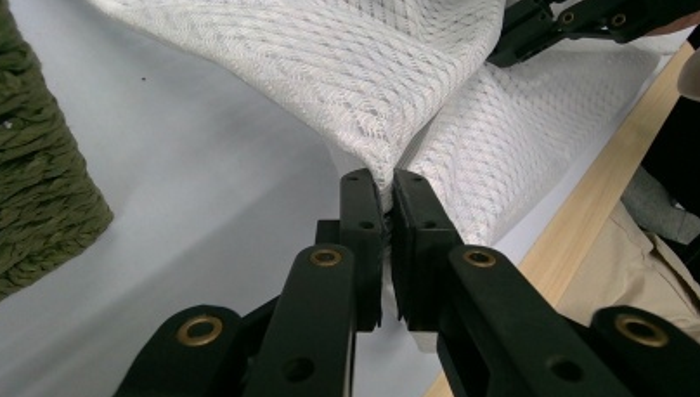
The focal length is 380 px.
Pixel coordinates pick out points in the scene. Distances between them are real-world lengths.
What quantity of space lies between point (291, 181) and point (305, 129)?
2.7 centimetres

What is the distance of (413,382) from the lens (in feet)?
0.491

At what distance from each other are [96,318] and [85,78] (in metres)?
0.090

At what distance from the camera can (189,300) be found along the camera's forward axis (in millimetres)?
131

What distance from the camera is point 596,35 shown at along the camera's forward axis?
178mm

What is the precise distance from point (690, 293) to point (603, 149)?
6.04 inches

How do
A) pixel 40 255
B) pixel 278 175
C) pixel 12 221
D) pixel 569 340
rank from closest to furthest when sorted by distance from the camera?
pixel 569 340, pixel 12 221, pixel 40 255, pixel 278 175

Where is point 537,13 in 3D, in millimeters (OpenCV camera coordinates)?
(97, -96, 192)

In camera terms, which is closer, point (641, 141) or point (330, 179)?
point (330, 179)

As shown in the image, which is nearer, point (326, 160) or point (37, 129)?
point (37, 129)

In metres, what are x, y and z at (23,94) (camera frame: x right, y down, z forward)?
(-0.053, -0.017, 0.061)

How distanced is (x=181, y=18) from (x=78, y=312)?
0.100 meters

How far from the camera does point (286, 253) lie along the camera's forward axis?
14.9 centimetres

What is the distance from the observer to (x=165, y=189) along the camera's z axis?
0.461 feet

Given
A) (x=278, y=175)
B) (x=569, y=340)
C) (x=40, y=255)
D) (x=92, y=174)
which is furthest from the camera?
(x=278, y=175)

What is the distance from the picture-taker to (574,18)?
17.9 centimetres

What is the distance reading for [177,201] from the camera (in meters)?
0.141

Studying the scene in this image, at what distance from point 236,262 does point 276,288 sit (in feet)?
0.059

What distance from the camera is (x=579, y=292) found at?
0.273 meters

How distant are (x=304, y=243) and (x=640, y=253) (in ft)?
1.024

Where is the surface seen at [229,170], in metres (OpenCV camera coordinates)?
(-0.049, -0.011, 0.152)

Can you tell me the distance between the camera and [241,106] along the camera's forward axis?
0.165 m

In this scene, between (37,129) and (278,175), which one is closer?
(37,129)
